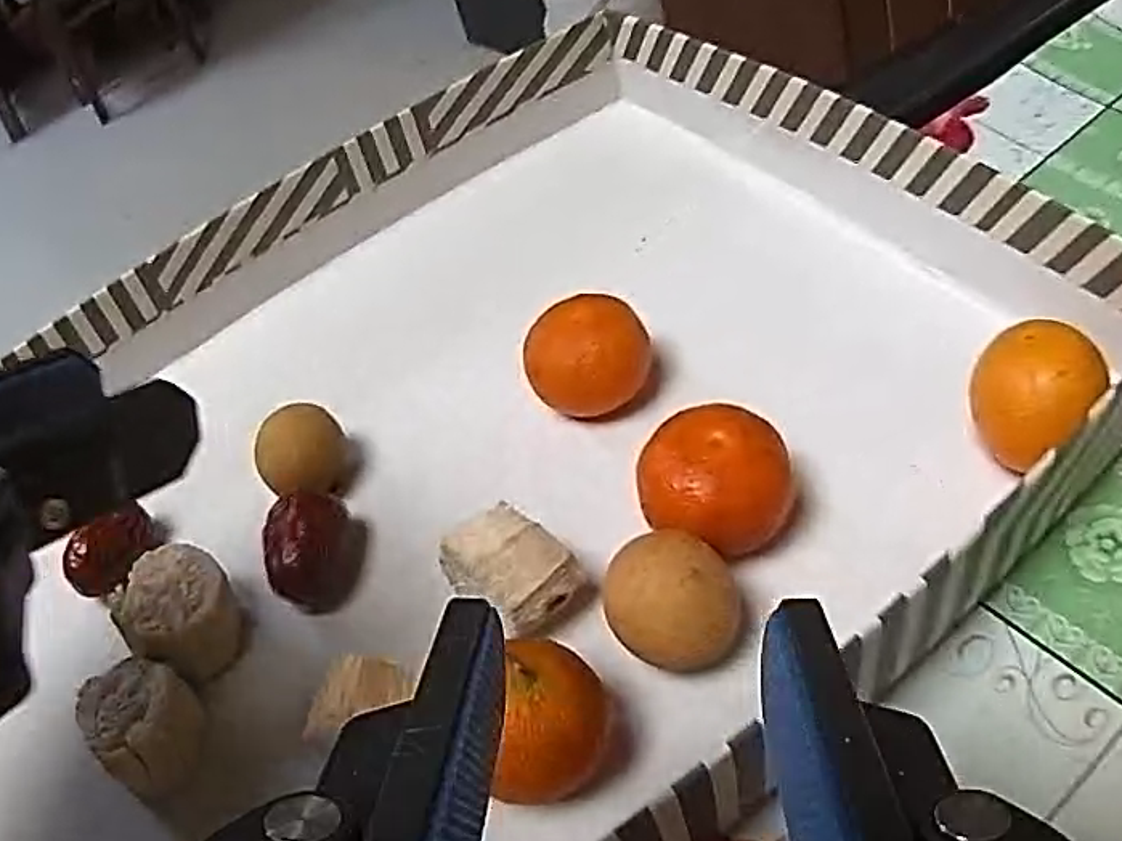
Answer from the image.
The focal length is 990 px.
Input: Looking from the camera, on which side of the tangerine seen at [710, 475] would you fail to find the dark wrinkled fruit seen at [308, 527], right or left?
Output: Right.
Input: Swinging the camera right or left would put the dark wrinkled fruit seen at [308, 527] farther from the centre of view. Which is it?
Output: Right.
